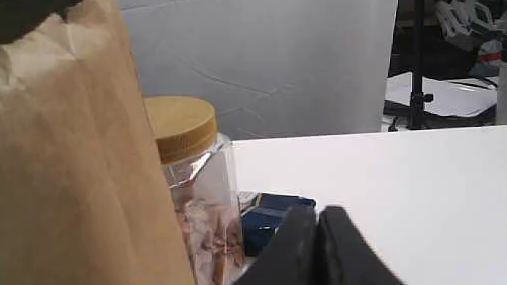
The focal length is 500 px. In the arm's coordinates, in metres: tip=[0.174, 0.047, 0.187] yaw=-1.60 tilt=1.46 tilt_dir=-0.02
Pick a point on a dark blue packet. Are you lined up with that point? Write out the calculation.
Dark blue packet: pixel (268, 220)
Going straight down, the gripper lands: below the image
Gap right in the image ≈ -0.048 m
Gap up in the image ≈ 0.287 m
Image right, in the arm's axes = (cos(yaw), sin(yaw)) = (cos(-1.60), sin(-1.60)) = (-0.029, -1.000)
Image up, in the arm's axes = (-sin(yaw), cos(yaw)) = (1.000, -0.029)
Move = gap right × image right + gap up × image up = -0.048 × (-0.029, -1.000) + 0.287 × (1.000, -0.029) = (0.288, 0.040) m
Target = tip + move = (0.174, 0.047) + (0.288, 0.040) = (0.462, 0.087) m
Distance to move = √(0.288² + 0.040²) = 0.291 m
Lined up (within 0.02 m)? 0.291 ≥ 0.02, so no
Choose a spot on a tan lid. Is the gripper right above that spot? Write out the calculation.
Tan lid: pixel (182, 125)
Going straight down, the gripper lands: below the image
Gap right in the image ≈ -0.092 m
Gap up in the image ≈ 0.220 m
Image right, in the arm's axes = (cos(yaw), sin(yaw)) = (cos(-1.60), sin(-1.60)) = (-0.029, -1.000)
Image up, in the arm's axes = (-sin(yaw), cos(yaw)) = (1.000, -0.029)
Move = gap right × image right + gap up × image up = -0.092 × (-0.029, -1.000) + 0.220 × (1.000, -0.029) = (0.223, 0.086) m
Target = tip + move = (0.174, 0.047) + (0.223, 0.086) = (0.397, 0.133) m
Distance to move = √(0.223² + 0.086²) = 0.239 m
Lined up (within 0.02 m)? 0.239 ≥ 0.02, so no
